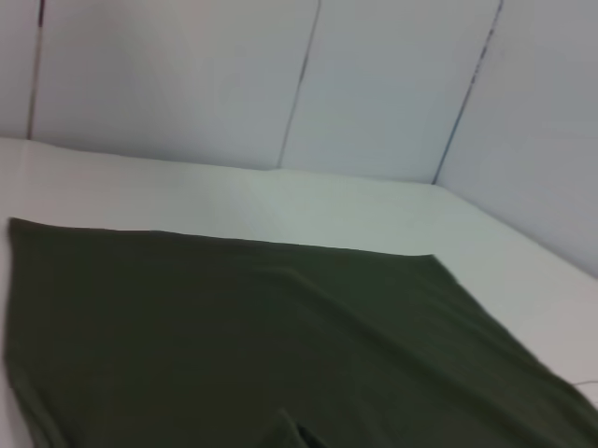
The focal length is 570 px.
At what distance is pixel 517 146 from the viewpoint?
1.058 metres

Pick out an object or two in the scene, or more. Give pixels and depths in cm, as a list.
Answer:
- shirt (244, 346): 48.4 cm

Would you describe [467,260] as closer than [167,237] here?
No

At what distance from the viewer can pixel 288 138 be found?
985 mm

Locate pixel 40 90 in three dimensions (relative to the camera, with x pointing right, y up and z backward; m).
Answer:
(-0.343, 0.188, -0.783)

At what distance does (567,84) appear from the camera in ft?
3.207

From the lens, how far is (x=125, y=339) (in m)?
0.451

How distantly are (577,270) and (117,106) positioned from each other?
2.518 feet

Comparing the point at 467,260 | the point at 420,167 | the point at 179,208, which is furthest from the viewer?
the point at 420,167

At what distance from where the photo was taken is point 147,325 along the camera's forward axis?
47.5 centimetres

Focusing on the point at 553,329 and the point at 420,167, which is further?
the point at 420,167

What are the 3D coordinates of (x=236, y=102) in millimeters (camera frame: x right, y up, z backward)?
(-89, 202, -914)

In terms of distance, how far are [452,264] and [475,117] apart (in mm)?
446

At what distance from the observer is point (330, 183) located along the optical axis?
3.295 ft

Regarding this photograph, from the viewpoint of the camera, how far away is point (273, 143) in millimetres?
975

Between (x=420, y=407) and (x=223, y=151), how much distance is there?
58.3 centimetres

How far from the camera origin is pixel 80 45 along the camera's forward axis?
2.559ft

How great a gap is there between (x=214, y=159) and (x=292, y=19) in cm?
25.3
